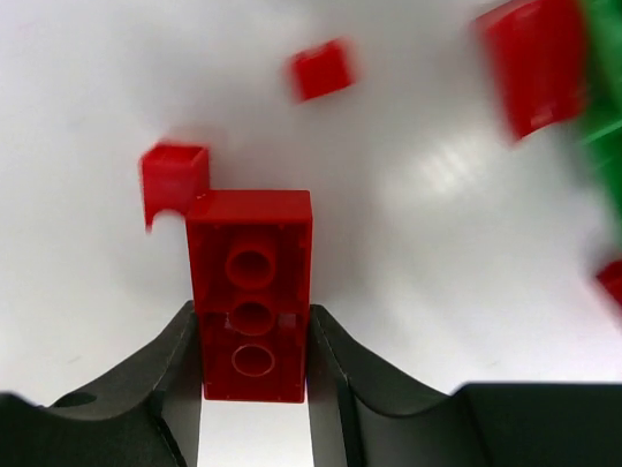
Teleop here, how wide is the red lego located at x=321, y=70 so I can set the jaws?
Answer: Approx. 0.6 in
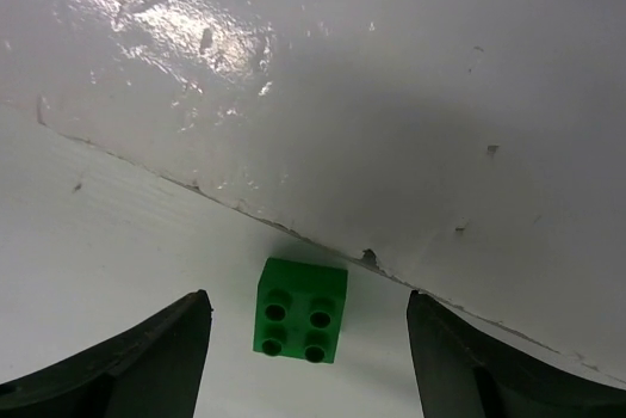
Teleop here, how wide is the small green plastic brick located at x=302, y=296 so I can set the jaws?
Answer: Approx. 1.2 in
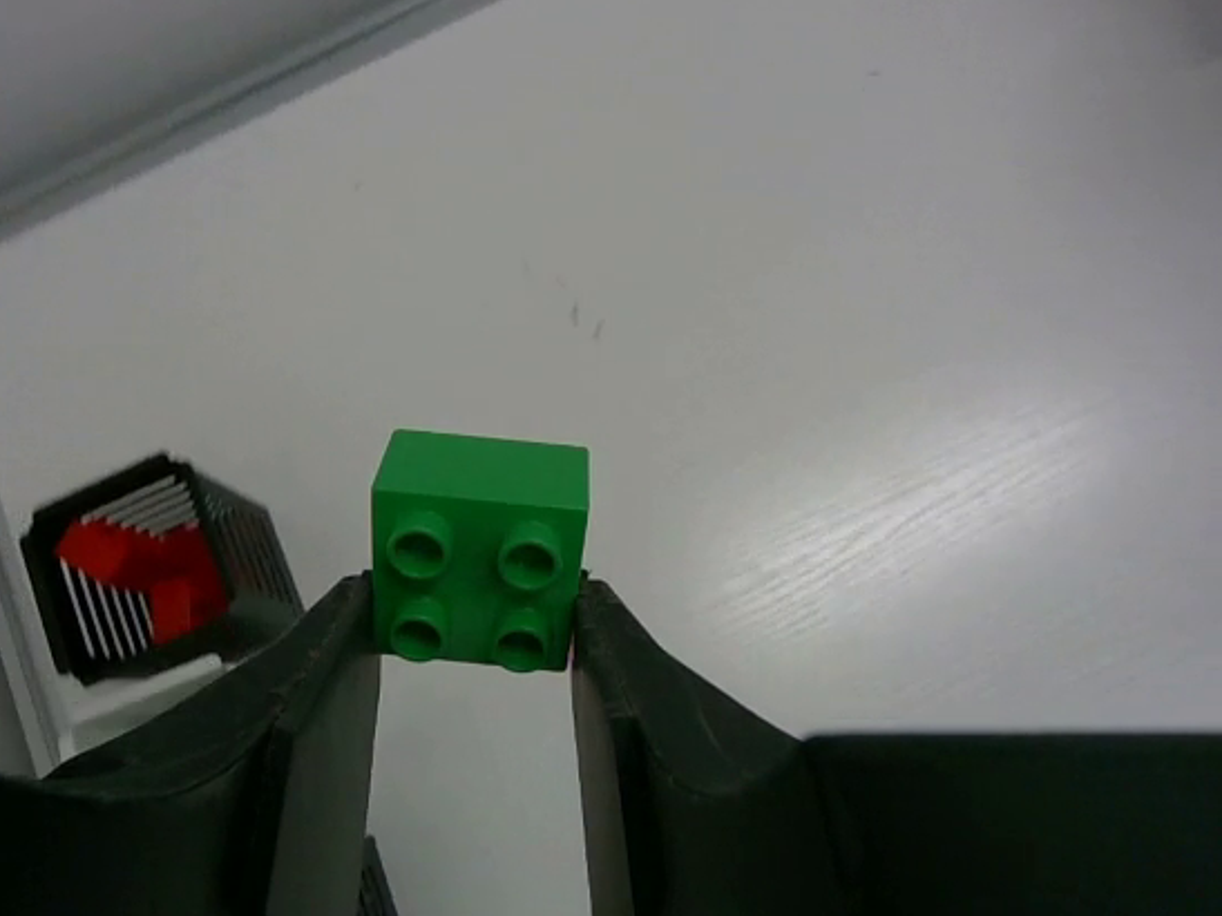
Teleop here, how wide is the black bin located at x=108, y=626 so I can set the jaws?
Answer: Approx. 4.6 in
